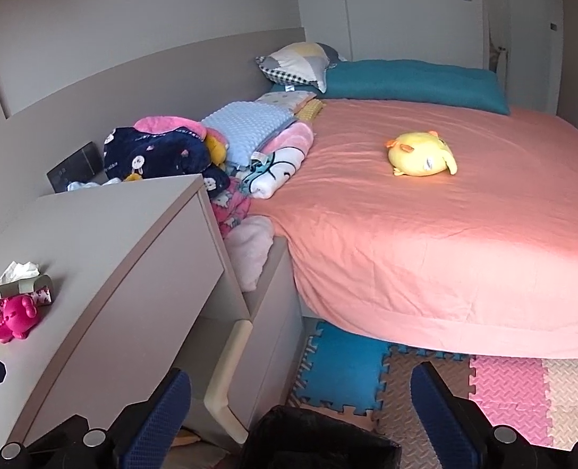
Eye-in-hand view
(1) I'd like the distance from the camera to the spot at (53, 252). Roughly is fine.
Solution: It's 37 centimetres away.
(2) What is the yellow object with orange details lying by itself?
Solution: It is a plush toy.
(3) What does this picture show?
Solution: A bedroom seen from above a gripper, with a large bed, a heap of fabric items beside a grey cabinet, and coloured mats on the floor.
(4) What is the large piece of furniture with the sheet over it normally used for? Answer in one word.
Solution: Sleeping
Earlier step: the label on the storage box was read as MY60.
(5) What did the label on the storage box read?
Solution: MY60
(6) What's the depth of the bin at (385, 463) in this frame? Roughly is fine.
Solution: I'd estimate 55 centimetres.
